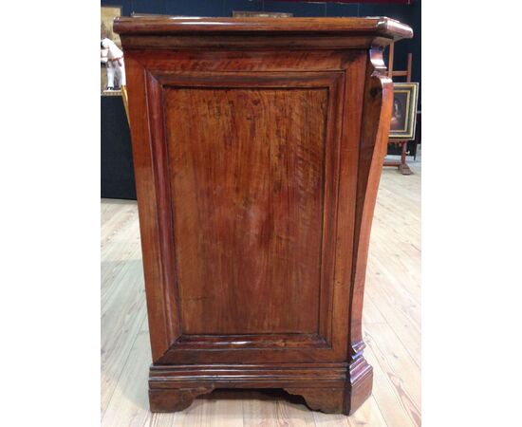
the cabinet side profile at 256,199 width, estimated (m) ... 0.57
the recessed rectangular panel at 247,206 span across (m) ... 0.37
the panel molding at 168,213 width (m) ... 0.42
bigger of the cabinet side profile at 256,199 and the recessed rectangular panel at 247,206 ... cabinet side profile
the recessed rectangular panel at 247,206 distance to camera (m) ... 1.80
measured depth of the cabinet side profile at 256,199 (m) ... 1.80
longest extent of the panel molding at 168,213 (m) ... 0.66
